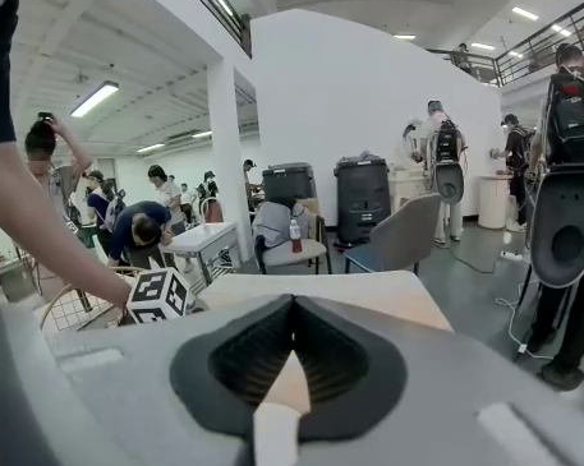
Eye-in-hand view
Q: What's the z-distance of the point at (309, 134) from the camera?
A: The depth at the point at (309, 134) is 8.0 feet.
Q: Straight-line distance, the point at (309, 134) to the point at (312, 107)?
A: The distance of the point at (309, 134) from the point at (312, 107) is about 1.3 feet.
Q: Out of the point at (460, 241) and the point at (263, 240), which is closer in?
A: Of the point at (460, 241) and the point at (263, 240), the one in front from the camera's view is the point at (263, 240).
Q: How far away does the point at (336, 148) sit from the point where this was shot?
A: The range from the camera to the point at (336, 148) is 8.0 feet.
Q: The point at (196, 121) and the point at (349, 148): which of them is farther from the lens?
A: Measured from the camera, the farther of the point at (196, 121) and the point at (349, 148) is the point at (196, 121).
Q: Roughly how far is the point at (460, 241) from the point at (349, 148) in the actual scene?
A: Measured point to point, the point at (460, 241) and the point at (349, 148) are 6.2 feet apart.
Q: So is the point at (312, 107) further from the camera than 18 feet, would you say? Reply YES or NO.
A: NO.
